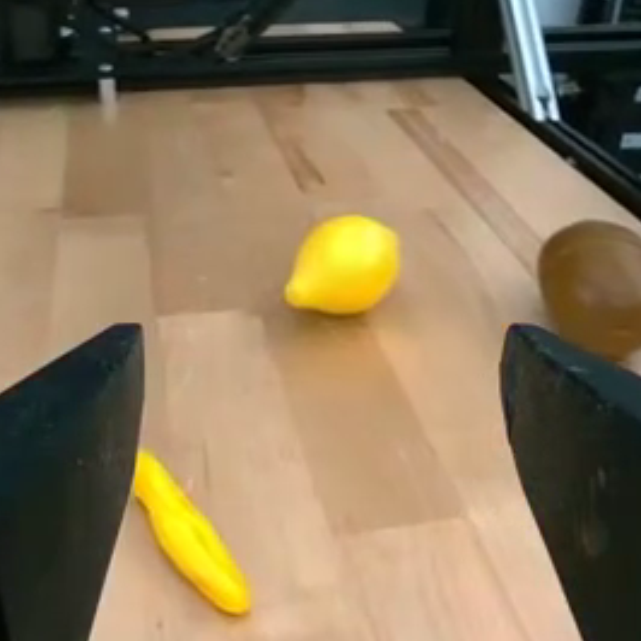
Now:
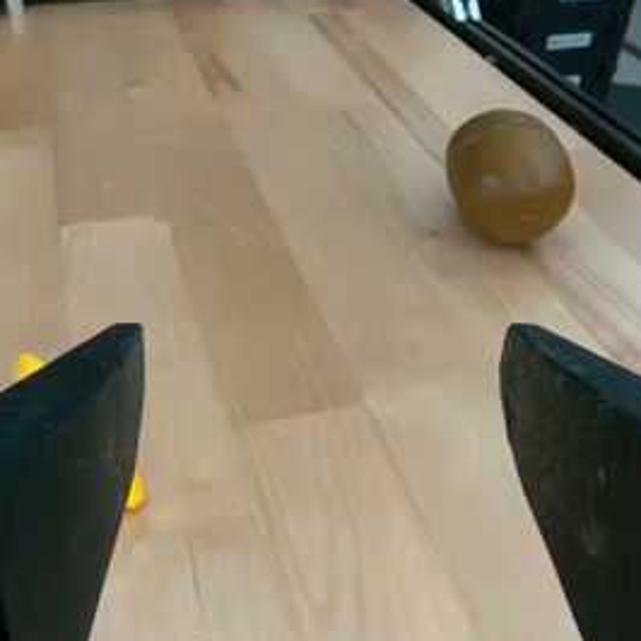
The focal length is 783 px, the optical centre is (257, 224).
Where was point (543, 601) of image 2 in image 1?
out of view
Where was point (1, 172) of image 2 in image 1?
[99, 258]
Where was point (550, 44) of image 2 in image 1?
[625, 142]
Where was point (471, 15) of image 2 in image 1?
[550, 115]
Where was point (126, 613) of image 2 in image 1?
out of view
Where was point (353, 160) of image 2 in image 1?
[440, 260]
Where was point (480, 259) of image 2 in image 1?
hidden
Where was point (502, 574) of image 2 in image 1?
out of view
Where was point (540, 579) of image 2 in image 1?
out of view
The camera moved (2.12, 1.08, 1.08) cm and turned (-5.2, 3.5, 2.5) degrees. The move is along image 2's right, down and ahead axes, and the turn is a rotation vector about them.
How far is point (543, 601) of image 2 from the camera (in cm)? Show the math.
Match in image 1: out of view, so can't triangulate
Estimated depth ≈ 19.9 cm
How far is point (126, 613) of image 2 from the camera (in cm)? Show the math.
Match in image 1: out of view, so can't triangulate
Estimated depth ≈ 19.5 cm
